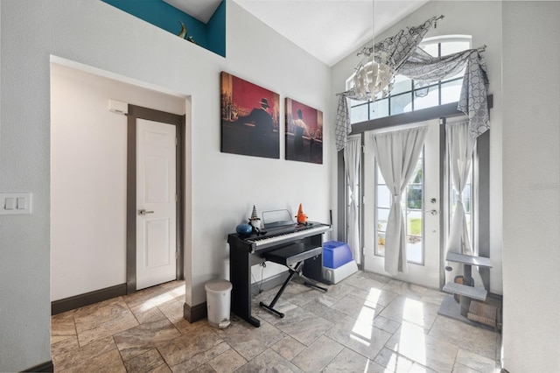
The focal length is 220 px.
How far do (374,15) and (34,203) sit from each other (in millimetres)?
4090

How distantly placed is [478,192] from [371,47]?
8.01ft

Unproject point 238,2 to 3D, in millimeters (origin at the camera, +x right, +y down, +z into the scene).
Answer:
(-490, -2170, 2615)

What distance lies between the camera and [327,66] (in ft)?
13.1

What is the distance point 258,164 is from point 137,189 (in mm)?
1579

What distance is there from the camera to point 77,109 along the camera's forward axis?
95.2 inches

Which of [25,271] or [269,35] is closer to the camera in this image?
[25,271]

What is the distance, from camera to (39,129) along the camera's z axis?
152 cm

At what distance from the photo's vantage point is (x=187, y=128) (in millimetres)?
2244

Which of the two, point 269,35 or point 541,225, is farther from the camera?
point 269,35

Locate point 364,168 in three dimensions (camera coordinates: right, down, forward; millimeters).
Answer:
(1354, -288, 3561)

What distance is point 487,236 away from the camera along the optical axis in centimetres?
251

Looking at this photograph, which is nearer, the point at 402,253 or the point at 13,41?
the point at 13,41

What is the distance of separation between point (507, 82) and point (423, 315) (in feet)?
7.30

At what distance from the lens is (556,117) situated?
4.20 ft

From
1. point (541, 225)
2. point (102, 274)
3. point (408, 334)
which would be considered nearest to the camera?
point (541, 225)

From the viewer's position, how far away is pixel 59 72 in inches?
92.0

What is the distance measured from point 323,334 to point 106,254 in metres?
2.57

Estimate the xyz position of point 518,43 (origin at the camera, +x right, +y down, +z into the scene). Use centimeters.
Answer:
(151, -91, 141)

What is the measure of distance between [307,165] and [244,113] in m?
1.36

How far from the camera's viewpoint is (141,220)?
9.43 ft

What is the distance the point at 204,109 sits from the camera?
7.65 feet

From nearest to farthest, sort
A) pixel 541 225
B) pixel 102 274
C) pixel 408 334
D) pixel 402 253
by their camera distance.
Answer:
pixel 541 225, pixel 408 334, pixel 102 274, pixel 402 253
